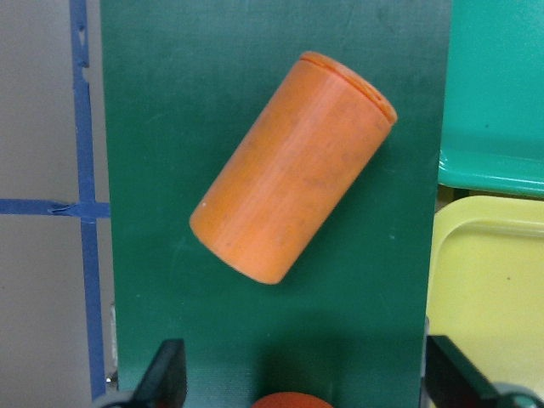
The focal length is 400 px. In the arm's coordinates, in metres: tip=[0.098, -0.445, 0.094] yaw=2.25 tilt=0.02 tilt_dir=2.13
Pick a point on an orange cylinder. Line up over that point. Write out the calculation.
Orange cylinder: pixel (325, 121)
Where the gripper would land: (297, 317)
Error right in the image ≈ 0.008 m
Error up in the image ≈ 0.088 m
Image right, in the arm's axes = (cos(yaw), sin(yaw)) = (cos(2.25), sin(2.25)) = (-0.628, 0.778)
Image up, in the arm's axes = (-sin(yaw), cos(yaw)) = (-0.778, -0.628)
Move = error right × image right + error up × image up = 0.008 × (-0.628, 0.778) + 0.088 × (-0.778, -0.628) = (-0.073, -0.049) m
New position = tip + move = (0.098, -0.445) + (-0.073, -0.049) = (0.025, -0.494) m
Length of the move = √((-0.073)² + (-0.049)²) = 0.088 m
Already lined up (within 0.02 m)? 0.088 ≥ 0.02, so no
